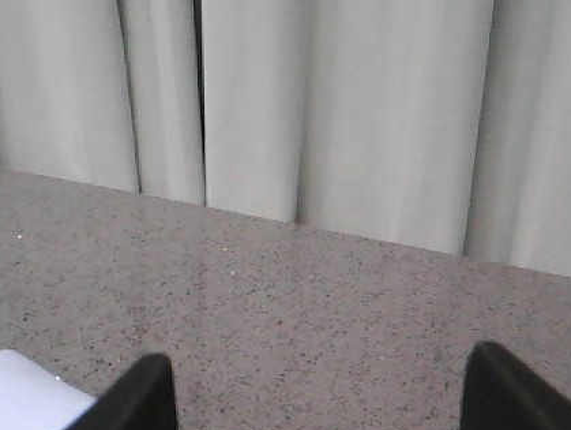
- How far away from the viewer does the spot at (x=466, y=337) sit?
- 51.8 cm
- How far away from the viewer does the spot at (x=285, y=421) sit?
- 43.2 cm
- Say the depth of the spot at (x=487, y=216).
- 62.1 cm
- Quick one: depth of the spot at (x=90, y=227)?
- 64.2 cm
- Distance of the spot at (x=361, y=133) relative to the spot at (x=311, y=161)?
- 6.2 cm
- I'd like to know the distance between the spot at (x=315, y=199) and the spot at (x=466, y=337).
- 22.1 cm
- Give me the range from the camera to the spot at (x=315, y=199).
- 67.3 cm
